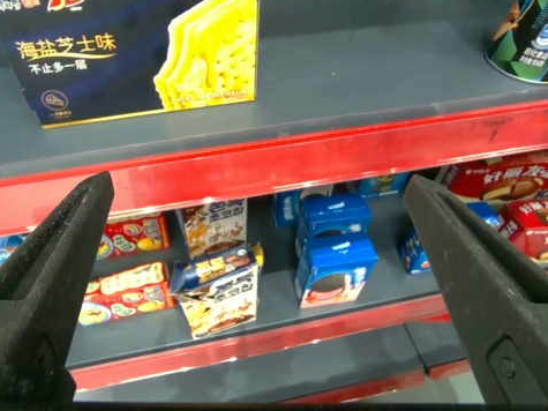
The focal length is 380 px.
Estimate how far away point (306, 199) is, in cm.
58.5
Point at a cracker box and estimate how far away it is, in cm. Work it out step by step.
Location: (118, 57)
Endpoints: (9, 61), (255, 61)
Size in pixels = 255 - 9 = 246 px
Physical size ~ 16.0 cm
Distance from the camera = focal length * physical size / size in pixels = 380 * 16.0 / 246 = 24.7 cm
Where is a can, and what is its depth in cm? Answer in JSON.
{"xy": [541, 46], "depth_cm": 28.5}
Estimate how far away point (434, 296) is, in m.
0.622
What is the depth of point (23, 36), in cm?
22.5
